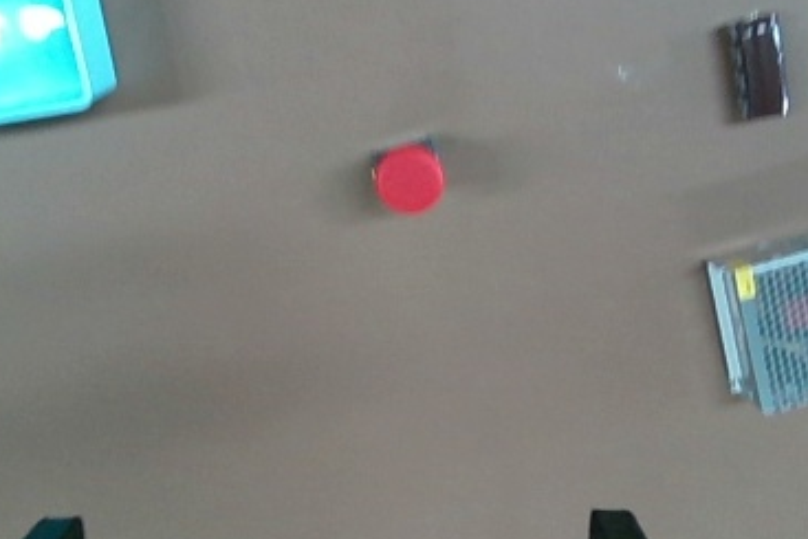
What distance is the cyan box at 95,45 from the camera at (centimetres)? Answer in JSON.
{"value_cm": 50.4}
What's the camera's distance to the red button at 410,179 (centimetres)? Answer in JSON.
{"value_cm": 47.9}
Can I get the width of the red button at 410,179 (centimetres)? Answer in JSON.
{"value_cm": 4.1}
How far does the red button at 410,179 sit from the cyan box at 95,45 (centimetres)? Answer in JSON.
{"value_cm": 20.4}
